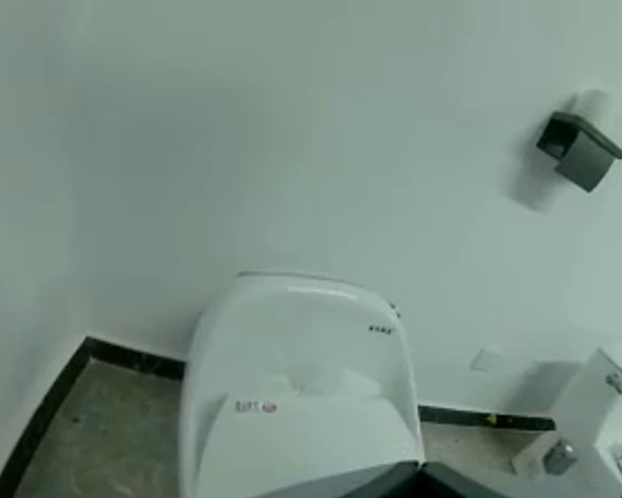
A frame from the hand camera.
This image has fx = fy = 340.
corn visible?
no
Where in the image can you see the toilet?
x=295, y=398
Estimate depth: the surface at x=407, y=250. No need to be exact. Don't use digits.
eighty-four centimetres
